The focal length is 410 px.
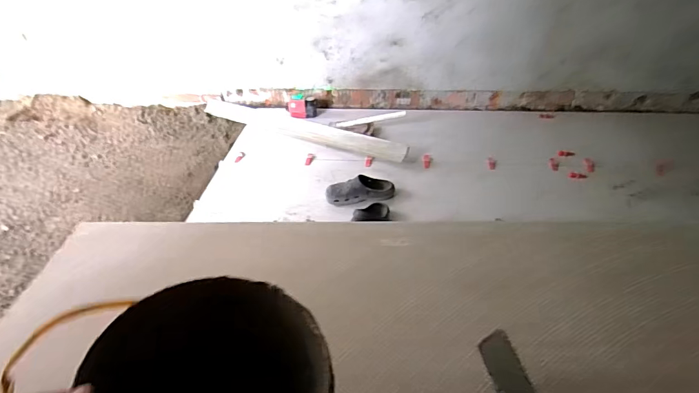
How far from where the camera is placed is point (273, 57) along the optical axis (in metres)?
2.029

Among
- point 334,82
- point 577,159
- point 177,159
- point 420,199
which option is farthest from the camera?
point 334,82

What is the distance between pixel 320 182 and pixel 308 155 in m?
0.210

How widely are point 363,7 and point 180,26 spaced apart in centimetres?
92.7

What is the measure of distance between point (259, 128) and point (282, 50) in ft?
1.307

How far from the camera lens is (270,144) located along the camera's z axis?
6.184ft

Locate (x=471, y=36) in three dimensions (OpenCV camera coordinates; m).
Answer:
(0.545, -0.714, 1.808)

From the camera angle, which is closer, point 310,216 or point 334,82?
point 310,216

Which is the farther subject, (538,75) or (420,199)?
(538,75)

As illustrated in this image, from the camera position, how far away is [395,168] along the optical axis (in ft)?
5.500

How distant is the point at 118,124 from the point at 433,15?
1629 mm

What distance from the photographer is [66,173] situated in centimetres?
181.7

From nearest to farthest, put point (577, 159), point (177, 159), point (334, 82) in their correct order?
1. point (577, 159)
2. point (177, 159)
3. point (334, 82)

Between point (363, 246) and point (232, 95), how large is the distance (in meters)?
1.601

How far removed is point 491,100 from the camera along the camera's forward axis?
6.488 ft

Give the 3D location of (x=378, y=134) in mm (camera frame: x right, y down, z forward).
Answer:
(140, -298, 1960)

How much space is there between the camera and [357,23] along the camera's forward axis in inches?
72.71

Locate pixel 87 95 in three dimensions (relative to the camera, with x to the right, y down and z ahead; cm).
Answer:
(-148.5, -57.5, 235.3)

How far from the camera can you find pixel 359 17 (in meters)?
1.824

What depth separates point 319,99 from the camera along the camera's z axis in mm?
2109

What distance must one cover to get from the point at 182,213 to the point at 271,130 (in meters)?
0.612

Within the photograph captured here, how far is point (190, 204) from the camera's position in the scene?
5.309 feet

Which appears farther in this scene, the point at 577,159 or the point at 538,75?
the point at 538,75
